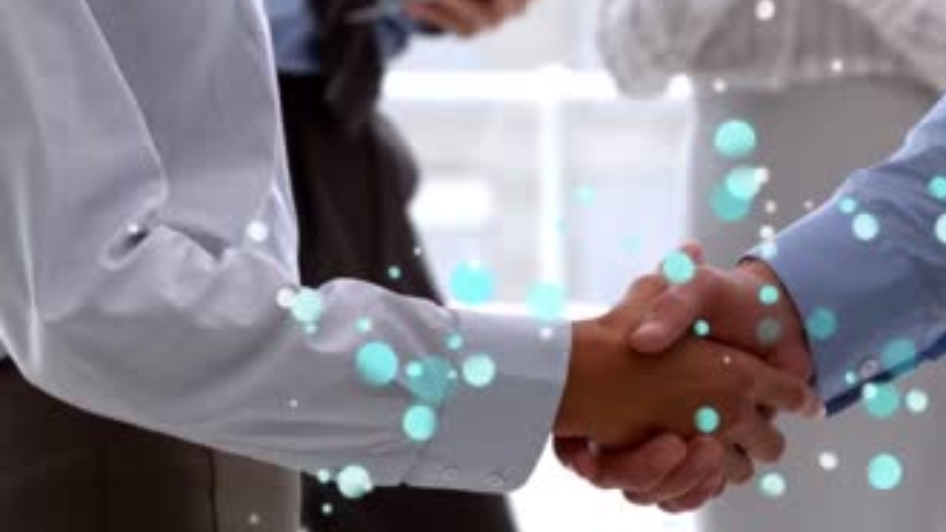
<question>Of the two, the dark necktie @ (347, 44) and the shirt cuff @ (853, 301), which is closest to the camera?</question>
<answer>the shirt cuff</answer>
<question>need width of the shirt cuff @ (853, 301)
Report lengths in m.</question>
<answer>roughly 0.07 meters</answer>
